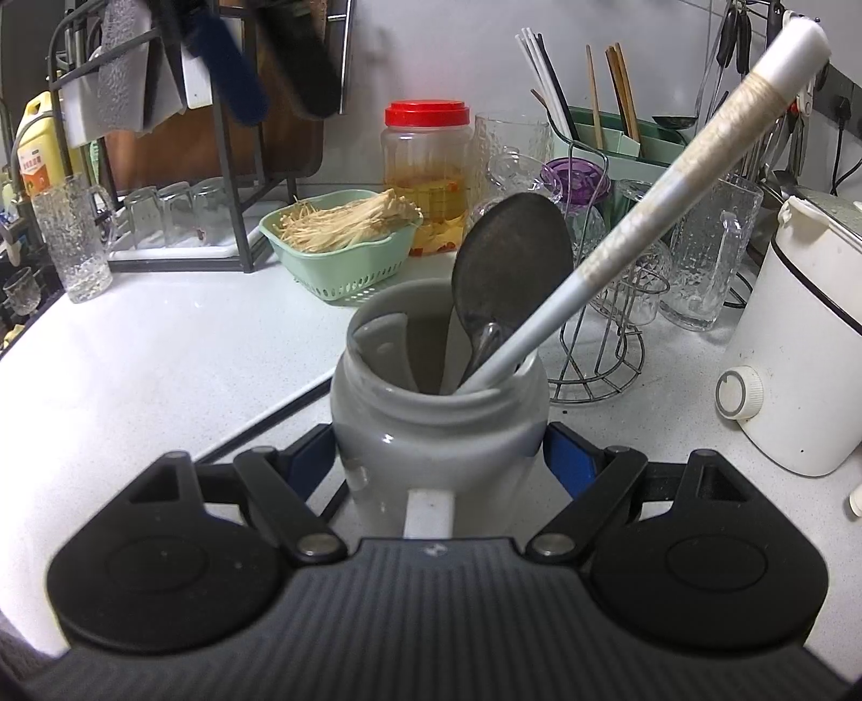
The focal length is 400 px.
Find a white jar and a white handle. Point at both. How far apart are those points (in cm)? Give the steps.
White jar: pixel (471, 448), depth: about 10.7 cm
White handle: pixel (429, 519), depth: about 10.3 cm
Difference across the image: about 2.3 cm
Depth difference = 10.7 - 10.3 = 0.4 cm
Straight-line distance = sqrt(difference across the image^2 + depth difference^2) = sqrt(2.3^2 + 0.4^2) = 2.3 cm
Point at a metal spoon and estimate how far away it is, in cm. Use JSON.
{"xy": [516, 256], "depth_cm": 10.5}
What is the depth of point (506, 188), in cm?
27.3
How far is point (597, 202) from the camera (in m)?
0.276
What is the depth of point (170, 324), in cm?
33.0
